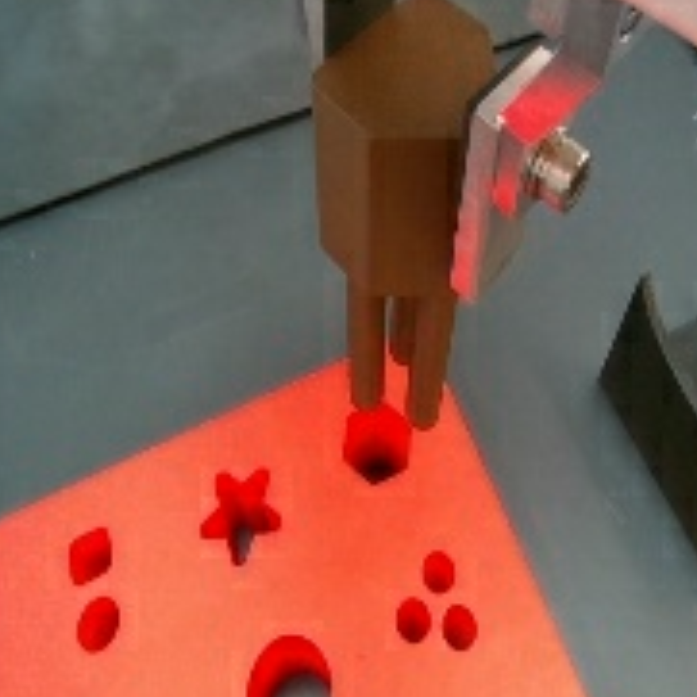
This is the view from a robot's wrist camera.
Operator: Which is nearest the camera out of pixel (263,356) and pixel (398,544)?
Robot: Pixel (398,544) is the nearer one.
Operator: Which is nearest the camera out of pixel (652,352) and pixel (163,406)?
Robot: Pixel (652,352) is the nearer one.
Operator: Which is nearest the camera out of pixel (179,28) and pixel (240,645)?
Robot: Pixel (240,645) is the nearer one.
